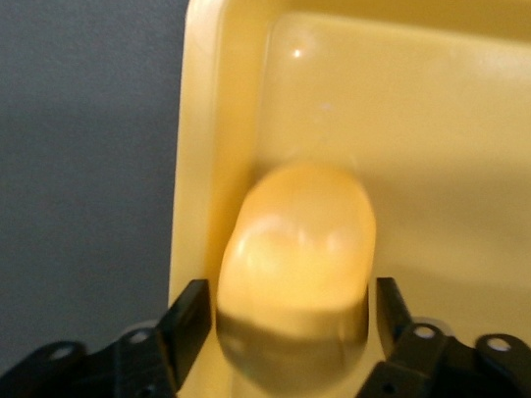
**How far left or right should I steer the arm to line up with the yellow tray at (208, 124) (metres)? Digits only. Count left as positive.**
0.030

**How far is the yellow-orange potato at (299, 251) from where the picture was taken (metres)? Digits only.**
0.122

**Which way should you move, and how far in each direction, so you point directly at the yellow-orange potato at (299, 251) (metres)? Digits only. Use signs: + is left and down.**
-0.005, -0.039

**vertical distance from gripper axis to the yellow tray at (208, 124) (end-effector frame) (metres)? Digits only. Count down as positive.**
-0.080

